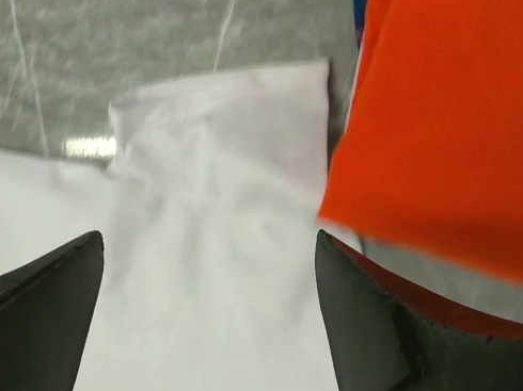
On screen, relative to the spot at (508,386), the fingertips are higher.
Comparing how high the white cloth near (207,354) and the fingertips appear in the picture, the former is lower.
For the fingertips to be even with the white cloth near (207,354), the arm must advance 2.9 cm.
